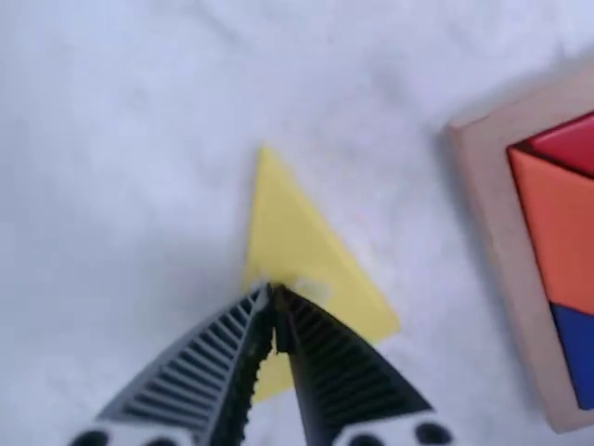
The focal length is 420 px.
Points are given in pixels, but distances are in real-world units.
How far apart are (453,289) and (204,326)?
0.077m

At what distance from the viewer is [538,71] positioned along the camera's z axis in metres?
0.099

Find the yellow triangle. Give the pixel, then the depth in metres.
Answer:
[297, 231], 0.119 metres

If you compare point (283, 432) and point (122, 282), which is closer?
point (122, 282)

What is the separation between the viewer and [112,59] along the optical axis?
0.323 feet

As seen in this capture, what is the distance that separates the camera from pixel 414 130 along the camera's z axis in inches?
4.21

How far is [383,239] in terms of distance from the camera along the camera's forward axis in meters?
0.123

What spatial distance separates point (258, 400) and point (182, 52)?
12.2cm

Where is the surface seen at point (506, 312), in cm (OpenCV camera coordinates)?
(6.8, 2.9, 13.6)

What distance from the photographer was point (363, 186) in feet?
0.376

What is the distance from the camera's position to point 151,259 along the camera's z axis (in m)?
0.127

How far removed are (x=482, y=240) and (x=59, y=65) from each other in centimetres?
11.9

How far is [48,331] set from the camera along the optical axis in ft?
0.466

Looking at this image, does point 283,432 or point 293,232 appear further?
point 283,432

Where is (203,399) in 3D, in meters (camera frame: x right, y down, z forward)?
(-0.019, 0.036, 0.086)

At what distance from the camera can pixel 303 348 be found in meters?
0.102

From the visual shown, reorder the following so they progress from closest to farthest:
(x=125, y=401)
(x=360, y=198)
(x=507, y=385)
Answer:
(x=125, y=401)
(x=360, y=198)
(x=507, y=385)

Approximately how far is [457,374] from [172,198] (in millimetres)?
116
